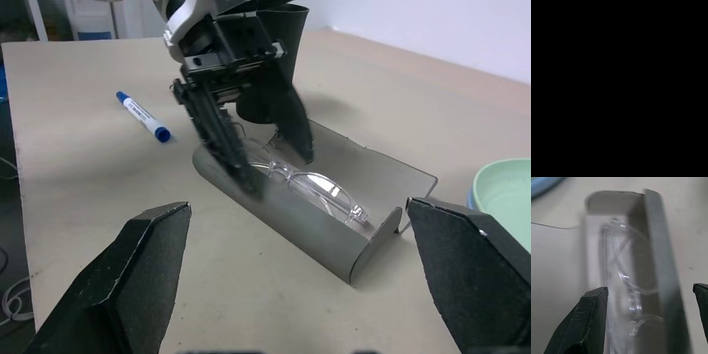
For this image, determine the depth of the spot at pixel (x=640, y=282).
A) 13 centimetres
B) 9 centimetres
=> A) 13 centimetres
Estimate the camera's range to the light blue plate at (x=537, y=191).
A) 4 centimetres
B) 18 centimetres
C) 7 centimetres
D) 11 centimetres
=> B) 18 centimetres
Compare the depth of the spot at pixel (x=549, y=345) and the spot at pixel (x=694, y=221); which is closer to the camera?
A) the spot at pixel (x=549, y=345)
B) the spot at pixel (x=694, y=221)
=> A) the spot at pixel (x=549, y=345)
What's the range from the camera to the spot at pixel (x=695, y=292)?
A) 18 centimetres
B) 3 centimetres
C) 10 centimetres
D) 6 centimetres
=> C) 10 centimetres
From where this photo was taken, how far away is the spot at pixel (x=696, y=213)?
A) 28 centimetres
B) 15 centimetres
=> B) 15 centimetres
Report the depth value at the spot at pixel (x=705, y=231).
A) 15 centimetres
B) 31 centimetres
C) 66 centimetres
D) 7 centimetres
=> A) 15 centimetres
Guess how far the spot at pixel (x=698, y=235) is from the lens.
A) 29 centimetres
B) 15 centimetres
=> B) 15 centimetres
